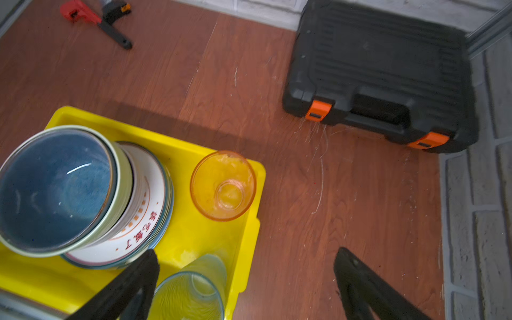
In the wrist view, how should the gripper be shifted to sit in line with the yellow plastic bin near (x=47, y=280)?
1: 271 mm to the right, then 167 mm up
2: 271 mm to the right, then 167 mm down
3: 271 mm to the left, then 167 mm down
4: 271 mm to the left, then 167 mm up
3
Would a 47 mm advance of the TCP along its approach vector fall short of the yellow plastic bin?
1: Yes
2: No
1
